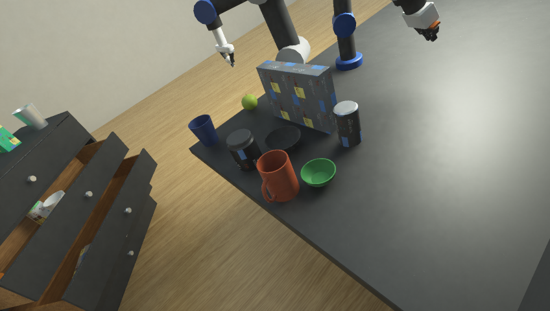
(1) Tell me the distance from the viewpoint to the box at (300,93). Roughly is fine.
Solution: 80 centimetres
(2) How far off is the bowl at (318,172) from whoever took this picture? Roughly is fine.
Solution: 71 centimetres
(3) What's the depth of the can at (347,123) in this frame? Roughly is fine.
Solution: 69 centimetres
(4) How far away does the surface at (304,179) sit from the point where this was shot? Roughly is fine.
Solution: 67 centimetres
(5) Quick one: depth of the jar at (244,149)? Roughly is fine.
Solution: 75 centimetres
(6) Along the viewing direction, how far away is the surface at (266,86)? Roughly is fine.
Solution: 92 centimetres
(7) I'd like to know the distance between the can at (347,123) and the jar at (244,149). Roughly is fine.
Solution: 30 centimetres
